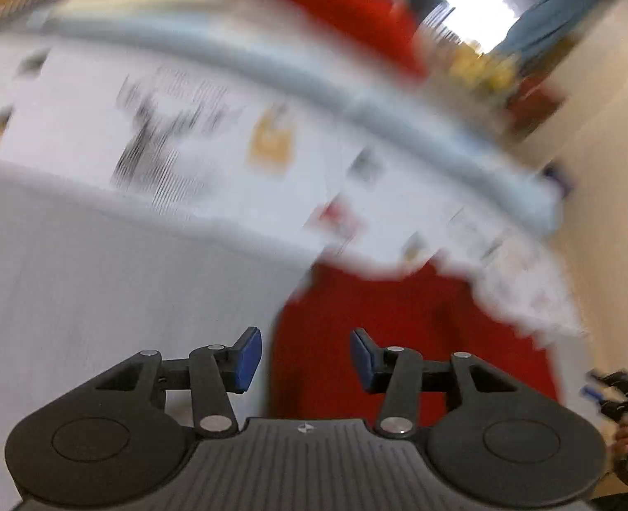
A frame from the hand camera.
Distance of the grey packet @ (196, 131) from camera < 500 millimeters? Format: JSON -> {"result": null}
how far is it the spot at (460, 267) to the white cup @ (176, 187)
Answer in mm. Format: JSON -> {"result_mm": null}
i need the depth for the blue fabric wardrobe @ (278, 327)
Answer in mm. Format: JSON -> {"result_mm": null}
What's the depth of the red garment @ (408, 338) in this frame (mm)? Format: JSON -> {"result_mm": 311}
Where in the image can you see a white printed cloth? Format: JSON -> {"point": [234, 148]}
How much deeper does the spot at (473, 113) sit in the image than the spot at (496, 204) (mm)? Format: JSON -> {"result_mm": 500}
